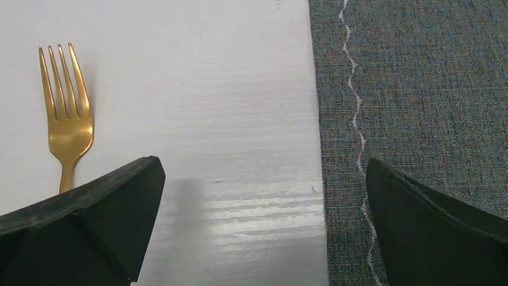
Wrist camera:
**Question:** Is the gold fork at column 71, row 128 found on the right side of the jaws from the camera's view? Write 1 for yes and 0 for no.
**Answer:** 0

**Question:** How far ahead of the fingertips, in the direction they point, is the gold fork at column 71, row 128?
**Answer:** 0.034 meters

